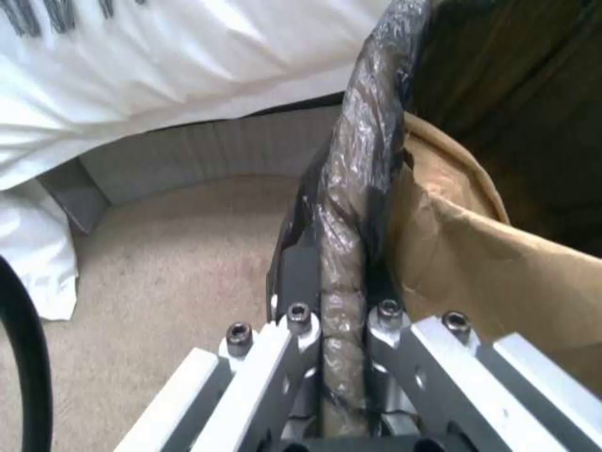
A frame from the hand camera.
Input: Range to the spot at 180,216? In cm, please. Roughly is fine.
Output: approx. 81 cm
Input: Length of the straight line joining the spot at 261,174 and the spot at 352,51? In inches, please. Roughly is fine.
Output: approx. 16 in
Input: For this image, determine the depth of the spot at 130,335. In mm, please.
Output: approx. 648 mm
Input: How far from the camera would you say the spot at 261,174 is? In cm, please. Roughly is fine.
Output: approx. 82 cm
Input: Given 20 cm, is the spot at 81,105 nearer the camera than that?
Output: no
